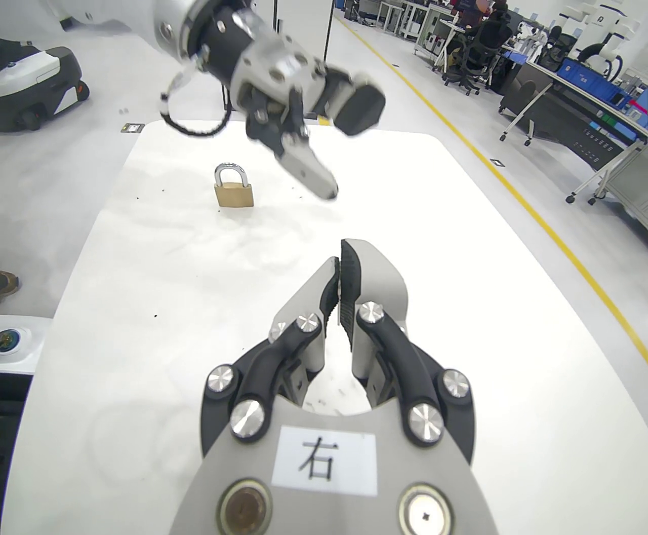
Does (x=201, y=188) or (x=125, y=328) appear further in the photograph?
(x=201, y=188)

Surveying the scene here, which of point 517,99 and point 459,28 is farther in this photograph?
point 459,28

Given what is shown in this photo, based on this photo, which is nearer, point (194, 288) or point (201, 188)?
point (194, 288)

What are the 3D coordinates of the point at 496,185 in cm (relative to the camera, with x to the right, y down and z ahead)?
(140.2, -56.2, 192.2)

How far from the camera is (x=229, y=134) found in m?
0.44

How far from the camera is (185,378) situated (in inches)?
7.52

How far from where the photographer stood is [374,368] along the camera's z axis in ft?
0.26

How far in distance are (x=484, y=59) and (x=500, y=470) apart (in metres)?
4.92

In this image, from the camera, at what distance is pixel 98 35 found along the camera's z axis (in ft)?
10.02

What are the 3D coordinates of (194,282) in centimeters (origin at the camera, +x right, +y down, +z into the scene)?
(-13.4, 2.8, 24.8)

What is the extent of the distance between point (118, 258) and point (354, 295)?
0.28 meters

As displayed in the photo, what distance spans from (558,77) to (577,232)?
157.0 centimetres

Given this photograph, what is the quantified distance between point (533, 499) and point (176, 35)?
17.41 inches

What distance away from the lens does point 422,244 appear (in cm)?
32.9

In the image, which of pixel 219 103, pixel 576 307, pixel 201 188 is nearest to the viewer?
pixel 201 188

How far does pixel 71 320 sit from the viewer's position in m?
0.21

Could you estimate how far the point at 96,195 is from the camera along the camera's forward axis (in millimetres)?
1265

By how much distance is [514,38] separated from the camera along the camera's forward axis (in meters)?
3.50

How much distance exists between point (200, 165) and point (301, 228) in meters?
0.21

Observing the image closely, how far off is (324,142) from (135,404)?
0.46m

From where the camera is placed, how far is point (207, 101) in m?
2.07

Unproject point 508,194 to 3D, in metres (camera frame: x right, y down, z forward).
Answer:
(1.456, -0.480, 1.869)

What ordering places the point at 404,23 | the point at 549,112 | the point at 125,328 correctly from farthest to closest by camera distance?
1. the point at 404,23
2. the point at 549,112
3. the point at 125,328
